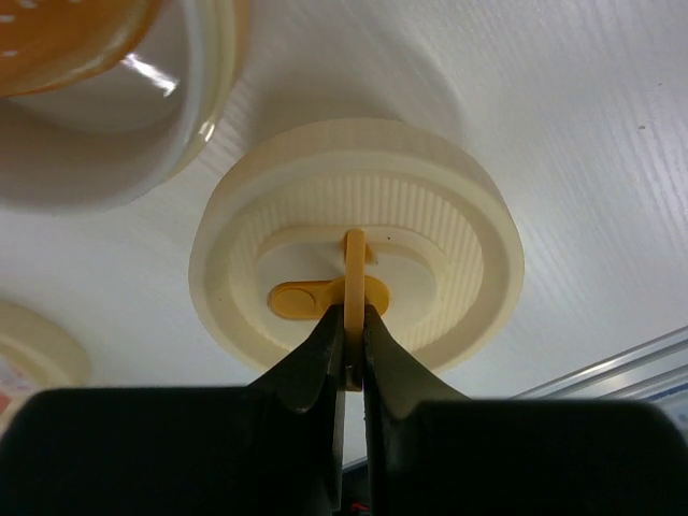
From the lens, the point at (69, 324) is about 23.6 centimeters away.
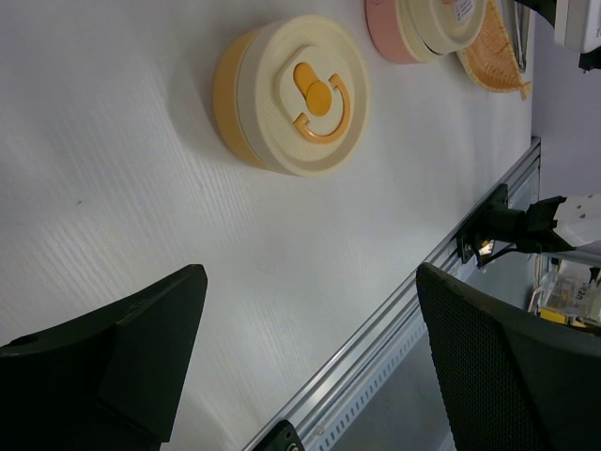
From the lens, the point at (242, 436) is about 37.7 centimeters away.
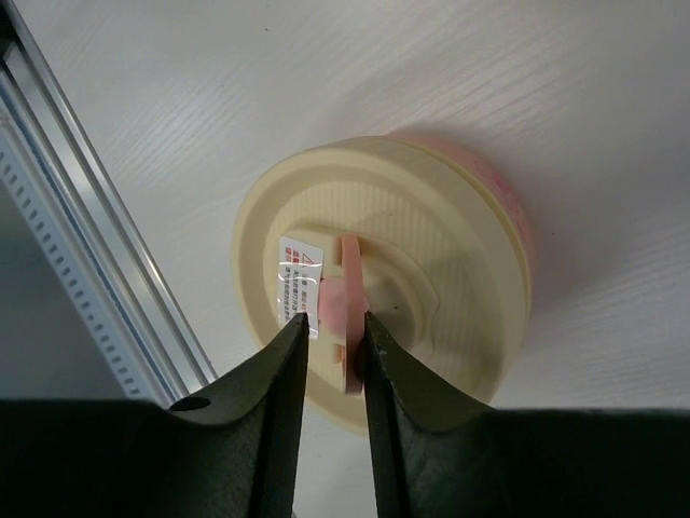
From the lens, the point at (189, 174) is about 26.0 centimeters away.
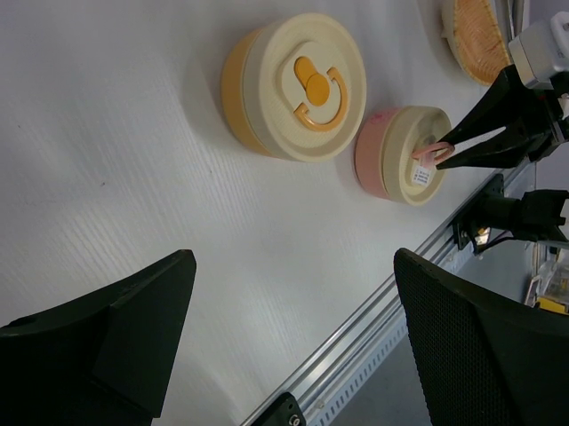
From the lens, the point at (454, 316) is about 9.2 centimeters away.
